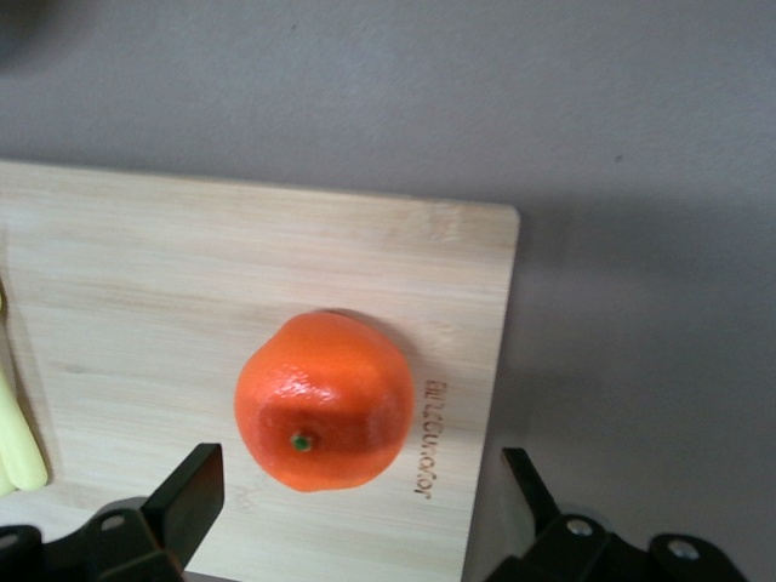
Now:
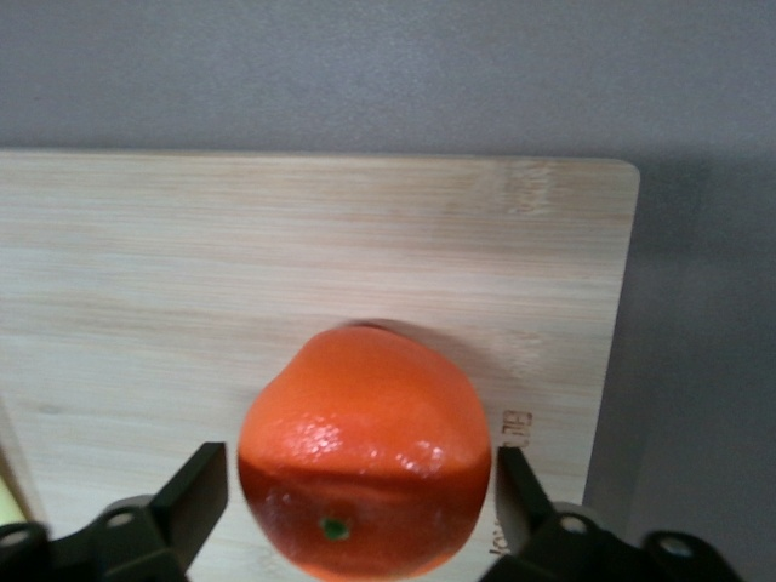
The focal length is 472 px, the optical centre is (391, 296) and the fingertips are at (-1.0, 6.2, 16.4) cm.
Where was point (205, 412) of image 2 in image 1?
[202, 375]
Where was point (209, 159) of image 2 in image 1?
[221, 185]
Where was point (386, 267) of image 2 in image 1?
[345, 271]
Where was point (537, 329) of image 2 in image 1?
[450, 321]
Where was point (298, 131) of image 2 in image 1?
[287, 168]
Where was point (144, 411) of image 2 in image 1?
[153, 373]
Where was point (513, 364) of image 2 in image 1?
[433, 346]
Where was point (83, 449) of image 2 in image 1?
[99, 403]
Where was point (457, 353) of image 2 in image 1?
[394, 336]
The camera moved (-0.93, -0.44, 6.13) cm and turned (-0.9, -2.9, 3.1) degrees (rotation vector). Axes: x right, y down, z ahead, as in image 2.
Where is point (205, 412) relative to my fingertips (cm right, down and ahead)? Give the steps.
Same point in image 1: (202, 375)
Lens distortion: small
With the camera's turn undone = (202, 375) rotated by (0.9, 2.9, -3.1) degrees = (234, 375)
Parallax in y = 375 - 412 = -37 px
Pixels from centre = 375 - 296 = 79 px
Depth = (focal length * move down - pixels from centre * move ahead) / parallax = (472 * (-0.44) - 79 * 6.13) / (-37) = (-207.68 - 484.27) / (-37) = -691.95 / (-37) = 18.7 cm
Right of the camera = (x - centre x) * depth / focal length = (205 - 391) * 18.7 / 472 = -7.4 cm
Down from the camera = (y - centre y) * depth / focal length = (412 - 296) * 18.7 / 472 = 4.6 cm
Offset = (right, down, depth) - fingertips = (-7.4, 4.6, 18.7) - (-1.0, 6.2, 16.4) = (-6.4, -1.6, 2.3) cm
Between the fingers? no
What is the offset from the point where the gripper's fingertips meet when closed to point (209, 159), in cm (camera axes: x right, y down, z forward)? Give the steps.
Same point in image 1: (221, 185)
Lens distortion: small
With the camera's turn undone = (221, 185) rotated by (0.9, 2.9, -3.1) degrees = (241, 188)
Parallax in x = 241 - 209 = 32 px
Pixels from centre = 241 - 391 = -150 px
Depth = (focal length * move right - pixels from centre * move ahead) / parallax = (472 * (-0.93) - (-150) * 6.13) / 32 = (-438.96 - (-919.5)) / 32 = 480.54 / 32 = 15.0 cm
Right of the camera = (x - centre x) * depth / focal length = (209 - 391) * 15.0 / 472 = -5.8 cm
Down from the camera = (y - centre y) * depth / focal length = (159 - 296) * 15.0 / 472 = -4.4 cm
Offset = (right, down, depth) - fingertips = (-5.8, -4.4, 15.0) - (-1.0, 6.2, 16.4) = (-4.8, -10.6, -1.4) cm
Between the fingers? no
